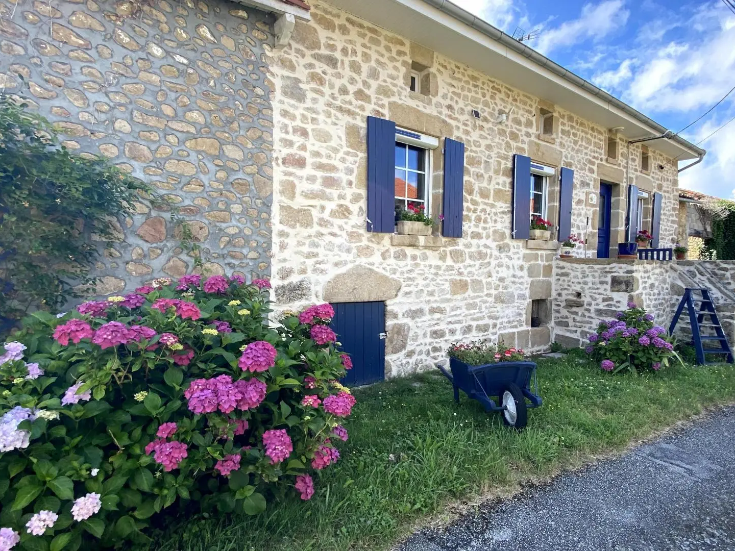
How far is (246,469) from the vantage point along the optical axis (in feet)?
6.96

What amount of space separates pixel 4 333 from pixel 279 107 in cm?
305

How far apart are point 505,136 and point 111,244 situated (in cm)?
559

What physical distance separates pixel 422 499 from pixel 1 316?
3.09 m

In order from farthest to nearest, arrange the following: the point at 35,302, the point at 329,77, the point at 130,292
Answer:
1. the point at 329,77
2. the point at 130,292
3. the point at 35,302

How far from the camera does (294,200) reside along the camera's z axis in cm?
463

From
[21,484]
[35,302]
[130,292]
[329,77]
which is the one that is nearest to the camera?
[21,484]

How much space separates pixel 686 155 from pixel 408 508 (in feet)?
38.4

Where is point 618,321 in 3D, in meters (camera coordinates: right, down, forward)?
(3.73, 0.68, 5.77)

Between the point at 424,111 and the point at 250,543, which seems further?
the point at 424,111

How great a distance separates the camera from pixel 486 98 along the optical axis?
6.19 metres

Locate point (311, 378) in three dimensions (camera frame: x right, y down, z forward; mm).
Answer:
(-309, 593, 2398)

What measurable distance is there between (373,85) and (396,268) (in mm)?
2306

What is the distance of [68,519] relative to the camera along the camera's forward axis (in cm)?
179

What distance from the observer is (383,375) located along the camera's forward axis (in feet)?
17.7

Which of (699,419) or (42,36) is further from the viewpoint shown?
(699,419)

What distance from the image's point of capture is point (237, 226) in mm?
4251

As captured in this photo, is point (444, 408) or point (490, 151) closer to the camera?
point (444, 408)

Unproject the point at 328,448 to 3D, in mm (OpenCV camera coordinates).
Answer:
(-211, 998, 2404)

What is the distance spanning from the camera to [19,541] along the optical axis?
171cm

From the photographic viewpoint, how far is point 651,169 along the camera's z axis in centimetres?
933

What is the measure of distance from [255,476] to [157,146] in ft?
9.72

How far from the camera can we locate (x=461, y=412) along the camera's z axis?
391 centimetres
